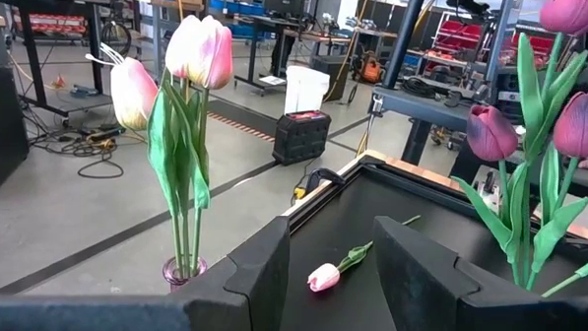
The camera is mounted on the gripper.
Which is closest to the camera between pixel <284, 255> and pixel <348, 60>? pixel <284, 255>
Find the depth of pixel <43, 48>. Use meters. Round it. ~4.1 meters
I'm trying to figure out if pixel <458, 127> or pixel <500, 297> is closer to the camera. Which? pixel <500, 297>
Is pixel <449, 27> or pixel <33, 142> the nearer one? pixel <33, 142>
